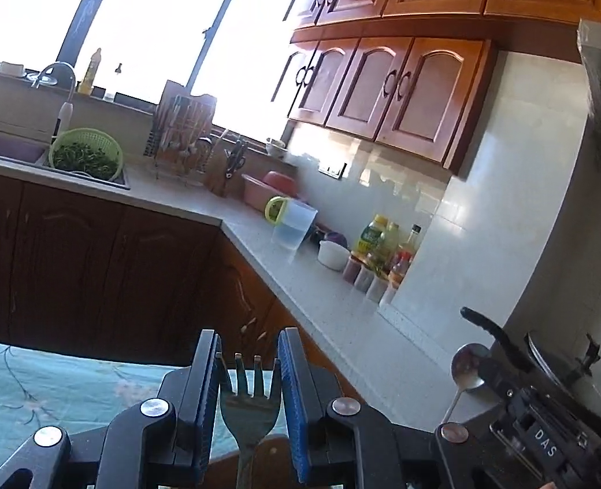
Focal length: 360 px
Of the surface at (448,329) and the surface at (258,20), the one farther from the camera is the surface at (258,20).
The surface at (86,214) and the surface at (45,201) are 14.2 cm apart.
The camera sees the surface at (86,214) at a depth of 97.1 cm.
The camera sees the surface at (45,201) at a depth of 88.5 cm.
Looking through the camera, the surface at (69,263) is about 99.1 cm away.
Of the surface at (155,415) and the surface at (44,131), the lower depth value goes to the surface at (155,415).
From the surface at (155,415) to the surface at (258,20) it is 216.1 cm.
